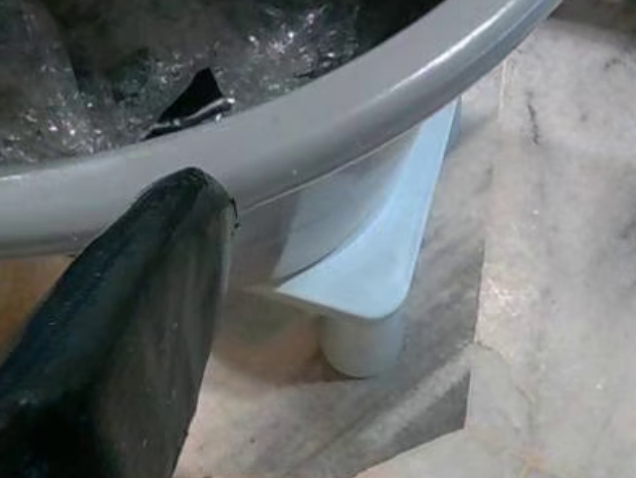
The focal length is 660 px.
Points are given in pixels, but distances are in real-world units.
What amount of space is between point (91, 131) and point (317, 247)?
21.6cm

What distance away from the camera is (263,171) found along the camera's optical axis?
0.398 feet

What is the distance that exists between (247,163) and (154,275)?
0.163 ft

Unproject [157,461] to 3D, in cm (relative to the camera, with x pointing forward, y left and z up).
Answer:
(7.8, 1.8, -2.6)

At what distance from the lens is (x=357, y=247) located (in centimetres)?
40.5

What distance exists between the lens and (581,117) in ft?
2.206

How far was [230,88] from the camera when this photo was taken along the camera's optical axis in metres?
0.183

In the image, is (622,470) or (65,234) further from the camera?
(622,470)

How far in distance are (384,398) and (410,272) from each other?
0.834ft

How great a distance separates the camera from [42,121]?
6.24 inches

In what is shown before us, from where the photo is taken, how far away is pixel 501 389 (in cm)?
61.8

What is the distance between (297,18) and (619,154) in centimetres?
57.5

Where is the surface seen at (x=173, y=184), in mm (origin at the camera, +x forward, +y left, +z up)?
(94, 20, 8)

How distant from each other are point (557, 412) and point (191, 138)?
1.912 feet

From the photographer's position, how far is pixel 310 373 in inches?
25.02

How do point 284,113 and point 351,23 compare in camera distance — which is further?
point 351,23

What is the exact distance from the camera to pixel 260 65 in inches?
7.29

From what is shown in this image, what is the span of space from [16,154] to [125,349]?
0.356ft

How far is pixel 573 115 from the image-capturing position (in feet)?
2.209

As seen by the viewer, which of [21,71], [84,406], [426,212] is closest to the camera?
[84,406]

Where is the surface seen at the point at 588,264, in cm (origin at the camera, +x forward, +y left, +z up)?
(63.7, -27.8, -2.7)

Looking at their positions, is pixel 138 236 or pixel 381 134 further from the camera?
pixel 381 134

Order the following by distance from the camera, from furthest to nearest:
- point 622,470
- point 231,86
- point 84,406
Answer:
point 622,470 → point 231,86 → point 84,406
